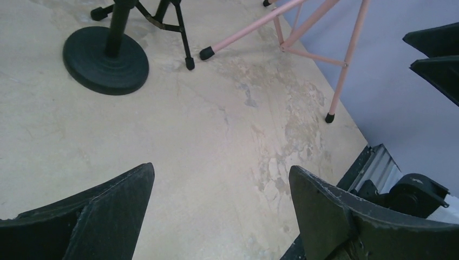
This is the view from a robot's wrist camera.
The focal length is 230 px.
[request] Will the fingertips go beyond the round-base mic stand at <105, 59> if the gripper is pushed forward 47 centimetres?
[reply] Yes
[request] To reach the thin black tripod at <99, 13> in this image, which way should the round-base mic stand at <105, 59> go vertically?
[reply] up
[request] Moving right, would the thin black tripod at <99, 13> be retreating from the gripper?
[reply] No
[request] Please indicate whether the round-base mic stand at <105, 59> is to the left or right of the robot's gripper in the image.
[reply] left
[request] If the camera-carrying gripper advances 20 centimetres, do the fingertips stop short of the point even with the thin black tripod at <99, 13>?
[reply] Yes
